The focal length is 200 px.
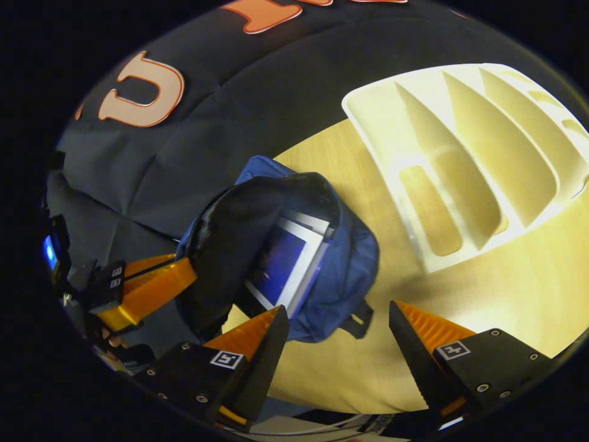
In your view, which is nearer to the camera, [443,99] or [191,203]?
[443,99]

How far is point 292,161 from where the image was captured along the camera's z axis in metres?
0.53

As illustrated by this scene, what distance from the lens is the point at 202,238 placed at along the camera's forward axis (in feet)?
0.71

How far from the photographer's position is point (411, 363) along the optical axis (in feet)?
0.22

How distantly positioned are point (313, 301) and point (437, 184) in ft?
0.94

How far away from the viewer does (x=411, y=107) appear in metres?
0.19

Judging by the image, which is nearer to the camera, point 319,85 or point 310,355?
point 310,355

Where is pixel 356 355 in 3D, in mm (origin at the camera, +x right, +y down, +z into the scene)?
(85, 236, 229)

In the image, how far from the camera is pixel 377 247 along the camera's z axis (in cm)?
27.7

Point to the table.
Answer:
(505, 307)

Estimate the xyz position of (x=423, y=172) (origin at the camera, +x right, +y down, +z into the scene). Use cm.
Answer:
(20.8, -9.4, 26.8)

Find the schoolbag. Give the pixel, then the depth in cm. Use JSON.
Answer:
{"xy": [340, 269], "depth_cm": 25.5}

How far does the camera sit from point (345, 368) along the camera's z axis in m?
0.23

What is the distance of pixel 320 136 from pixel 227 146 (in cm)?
26.9

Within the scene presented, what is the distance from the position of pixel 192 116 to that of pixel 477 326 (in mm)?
720

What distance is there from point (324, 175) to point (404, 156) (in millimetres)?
189

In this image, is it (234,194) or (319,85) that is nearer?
(234,194)

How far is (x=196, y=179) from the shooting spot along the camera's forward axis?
2.084 feet

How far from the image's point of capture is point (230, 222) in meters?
0.24
